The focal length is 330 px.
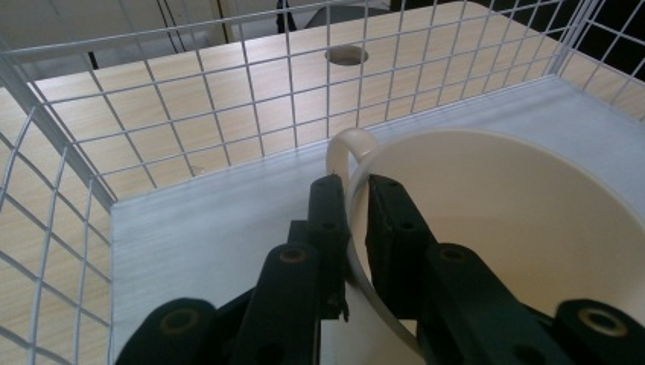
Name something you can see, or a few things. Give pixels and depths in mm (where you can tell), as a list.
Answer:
- cream mug (517, 228): 163 mm
- handle (346, 149)
- tabletop (346, 53): 377 mm

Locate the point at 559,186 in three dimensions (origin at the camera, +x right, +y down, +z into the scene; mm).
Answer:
(99, 1, 138)

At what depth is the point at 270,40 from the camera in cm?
39.8

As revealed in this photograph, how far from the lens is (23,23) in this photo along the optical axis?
4.647ft

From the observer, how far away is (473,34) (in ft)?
1.345

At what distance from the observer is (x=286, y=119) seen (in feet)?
0.952

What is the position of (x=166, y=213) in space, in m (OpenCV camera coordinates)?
(-0.097, 0.019, 0.204)

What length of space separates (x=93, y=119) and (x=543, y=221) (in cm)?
34.8

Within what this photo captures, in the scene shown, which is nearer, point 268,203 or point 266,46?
point 268,203

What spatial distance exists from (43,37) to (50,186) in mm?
1860

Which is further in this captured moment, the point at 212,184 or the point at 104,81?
the point at 104,81

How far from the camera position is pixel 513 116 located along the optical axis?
270 mm

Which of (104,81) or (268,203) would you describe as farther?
(104,81)

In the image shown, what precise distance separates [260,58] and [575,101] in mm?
308

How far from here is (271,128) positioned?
11.09 inches

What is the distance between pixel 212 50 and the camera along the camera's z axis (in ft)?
1.251

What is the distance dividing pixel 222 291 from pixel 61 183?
168 millimetres

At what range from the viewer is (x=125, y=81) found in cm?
33.8
